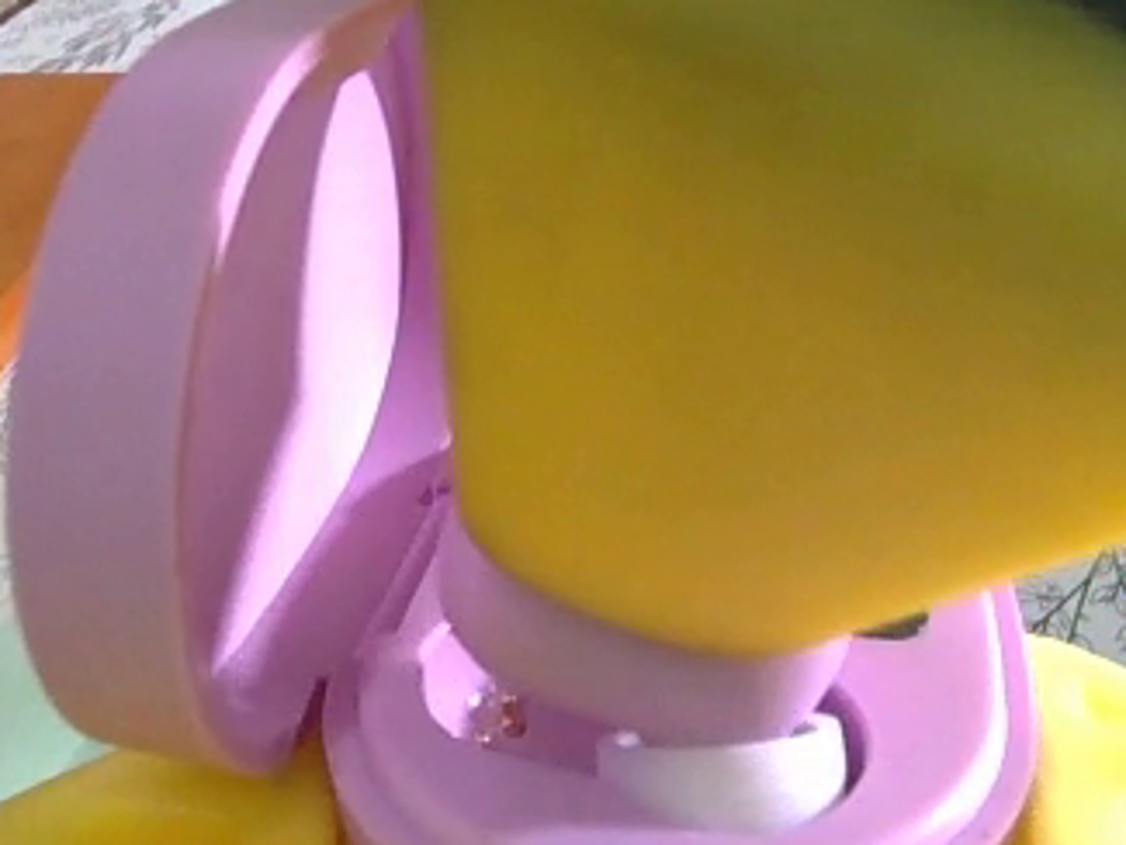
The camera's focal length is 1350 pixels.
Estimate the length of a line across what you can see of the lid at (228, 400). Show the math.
Actual size ≈ 3.7 cm
Endpoints: (228, 5), (228, 763)
Size in pixels = 763 - 5 = 758 px
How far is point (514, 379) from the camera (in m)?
0.046
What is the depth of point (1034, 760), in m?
0.070
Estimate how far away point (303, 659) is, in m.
0.073
